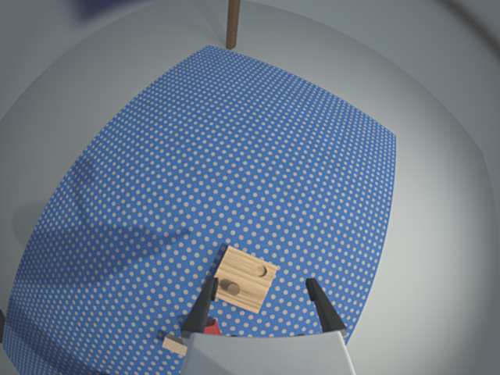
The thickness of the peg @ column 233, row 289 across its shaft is 1.8 cm.
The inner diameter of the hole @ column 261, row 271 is 1.8 cm.
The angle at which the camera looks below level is 66°.
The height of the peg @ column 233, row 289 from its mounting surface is 1.7 cm.
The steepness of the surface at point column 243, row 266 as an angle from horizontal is 0°.
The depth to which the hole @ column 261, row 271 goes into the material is 0.5 cm.
